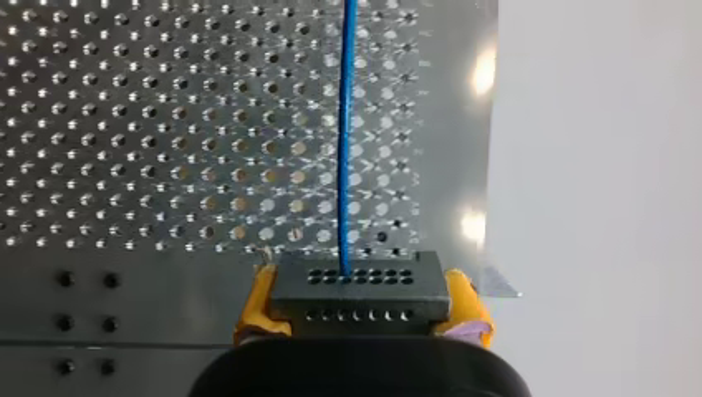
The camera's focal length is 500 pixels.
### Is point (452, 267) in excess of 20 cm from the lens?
yep

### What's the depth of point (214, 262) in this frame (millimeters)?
approx. 343 mm

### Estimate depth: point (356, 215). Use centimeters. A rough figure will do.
approx. 34 cm

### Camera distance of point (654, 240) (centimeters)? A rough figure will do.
approx. 38 cm

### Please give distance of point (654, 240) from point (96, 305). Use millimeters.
approx. 408 mm

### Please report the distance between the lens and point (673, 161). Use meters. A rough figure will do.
approx. 0.37 m

